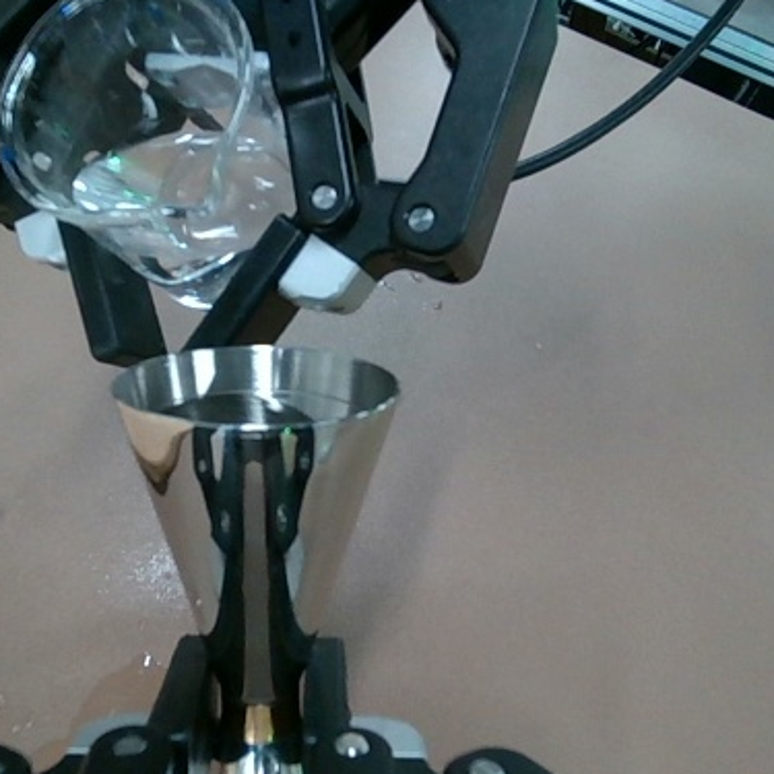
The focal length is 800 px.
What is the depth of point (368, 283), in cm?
17.6
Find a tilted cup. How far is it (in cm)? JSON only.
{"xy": [139, 126], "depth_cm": 17.4}
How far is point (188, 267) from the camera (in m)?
0.178
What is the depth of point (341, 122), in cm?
16.7
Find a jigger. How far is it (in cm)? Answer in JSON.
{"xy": [254, 477], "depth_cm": 11.7}
